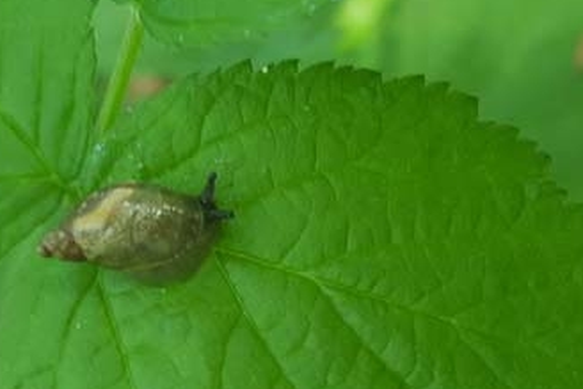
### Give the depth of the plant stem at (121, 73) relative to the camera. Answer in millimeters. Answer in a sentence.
That's 168 millimeters.

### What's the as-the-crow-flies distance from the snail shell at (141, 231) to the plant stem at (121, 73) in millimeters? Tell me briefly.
Somewhere around 18 millimeters.

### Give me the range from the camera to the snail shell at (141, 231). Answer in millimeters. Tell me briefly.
Close to 157 millimeters.

